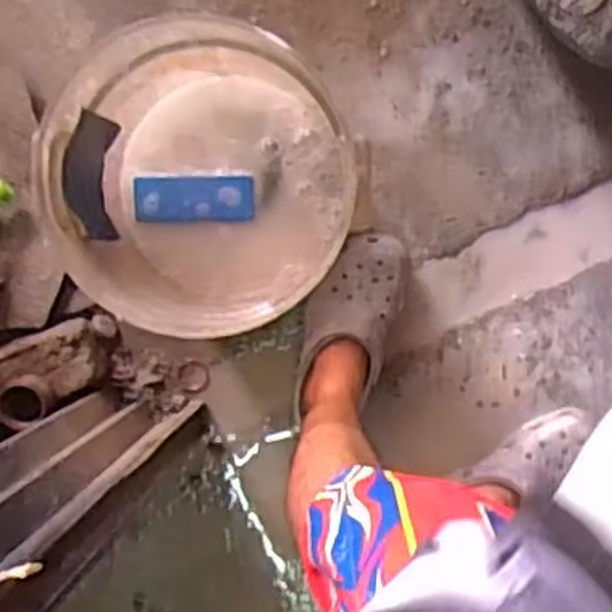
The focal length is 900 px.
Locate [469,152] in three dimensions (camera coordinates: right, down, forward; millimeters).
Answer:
(216, -202, 1173)

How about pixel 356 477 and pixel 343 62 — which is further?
pixel 343 62

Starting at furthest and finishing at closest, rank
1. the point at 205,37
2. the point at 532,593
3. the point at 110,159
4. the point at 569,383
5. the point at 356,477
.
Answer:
the point at 569,383
the point at 110,159
the point at 205,37
the point at 356,477
the point at 532,593

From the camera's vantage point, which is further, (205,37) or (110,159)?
(110,159)

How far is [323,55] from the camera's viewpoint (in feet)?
3.852

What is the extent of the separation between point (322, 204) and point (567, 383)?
0.416m

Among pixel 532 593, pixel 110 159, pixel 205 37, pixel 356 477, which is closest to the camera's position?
pixel 532 593

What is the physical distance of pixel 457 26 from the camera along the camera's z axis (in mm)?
1159

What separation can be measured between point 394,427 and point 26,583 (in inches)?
26.27

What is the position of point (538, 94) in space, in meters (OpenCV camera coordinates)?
(0.306, -0.278, 1.161)

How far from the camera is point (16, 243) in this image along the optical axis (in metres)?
1.204

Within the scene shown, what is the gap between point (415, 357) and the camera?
3.888 feet

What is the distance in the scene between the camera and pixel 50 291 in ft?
4.033

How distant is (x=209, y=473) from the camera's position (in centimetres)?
123.2

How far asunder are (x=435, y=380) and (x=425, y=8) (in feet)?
1.592

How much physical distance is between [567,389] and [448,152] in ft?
1.178

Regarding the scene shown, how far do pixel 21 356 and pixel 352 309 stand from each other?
16.18 inches

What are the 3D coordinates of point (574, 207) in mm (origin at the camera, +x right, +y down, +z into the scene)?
(359, -132, 1177)

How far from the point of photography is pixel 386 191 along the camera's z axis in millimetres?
1165

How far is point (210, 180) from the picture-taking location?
108.7 centimetres

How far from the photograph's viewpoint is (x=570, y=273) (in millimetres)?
1186

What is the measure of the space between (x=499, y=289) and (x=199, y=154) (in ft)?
1.420
